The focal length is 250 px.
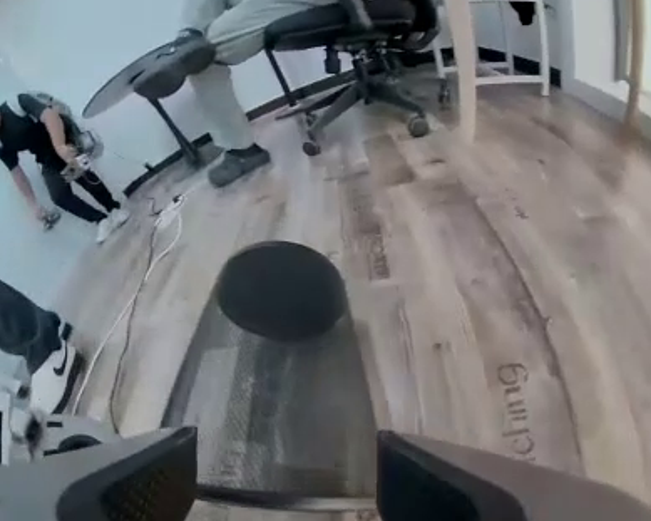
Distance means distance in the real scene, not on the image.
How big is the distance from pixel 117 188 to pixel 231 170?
1.820 m

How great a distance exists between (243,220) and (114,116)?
7.058 ft

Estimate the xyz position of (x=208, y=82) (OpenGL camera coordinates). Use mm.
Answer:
(-398, 677, -813)

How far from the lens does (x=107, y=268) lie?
1032 mm

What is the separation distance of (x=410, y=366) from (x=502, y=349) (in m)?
0.135

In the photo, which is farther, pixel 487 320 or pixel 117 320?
pixel 117 320

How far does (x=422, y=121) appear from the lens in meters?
0.816

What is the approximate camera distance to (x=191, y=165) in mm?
1647

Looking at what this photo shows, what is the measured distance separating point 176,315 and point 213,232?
34.5 cm

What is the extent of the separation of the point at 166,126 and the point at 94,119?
0.710 metres

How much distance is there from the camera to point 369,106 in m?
1.257

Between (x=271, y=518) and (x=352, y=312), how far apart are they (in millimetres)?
341

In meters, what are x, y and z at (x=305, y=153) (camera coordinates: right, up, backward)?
(-0.071, 0.427, -1.002)

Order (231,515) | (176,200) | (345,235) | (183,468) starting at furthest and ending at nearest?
(176,200) → (345,235) → (231,515) → (183,468)

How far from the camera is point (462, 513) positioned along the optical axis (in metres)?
0.038

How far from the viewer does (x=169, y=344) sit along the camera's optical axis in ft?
1.670

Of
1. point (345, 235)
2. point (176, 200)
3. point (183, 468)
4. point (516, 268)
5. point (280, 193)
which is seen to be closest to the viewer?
point (183, 468)

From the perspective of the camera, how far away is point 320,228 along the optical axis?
0.632 metres

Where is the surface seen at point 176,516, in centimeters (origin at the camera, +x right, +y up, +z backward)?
(-4.4, -7.7, -4.4)

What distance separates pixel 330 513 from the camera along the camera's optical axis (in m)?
0.218

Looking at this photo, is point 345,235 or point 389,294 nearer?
point 389,294

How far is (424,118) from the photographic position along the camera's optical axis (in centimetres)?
81.5

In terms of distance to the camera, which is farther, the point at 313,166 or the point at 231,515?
the point at 313,166
